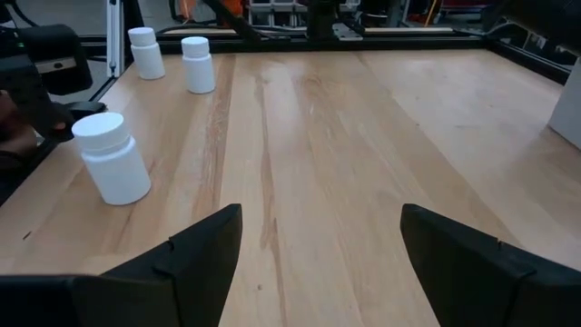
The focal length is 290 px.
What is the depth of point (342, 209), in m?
0.253
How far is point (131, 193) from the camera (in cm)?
24.9
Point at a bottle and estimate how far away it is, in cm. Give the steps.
Location: (105, 141)
Edge pixels: (92, 114), (133, 202)
Size in the image = sqrt((133 - 92)^2 + (202 - 114)^2) = 97 px
True size ≈ 7.8 cm
Depth = focal length * true size / size in the image = 290 * 7.8 / 97 = 23.3 cm
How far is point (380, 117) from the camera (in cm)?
38.3
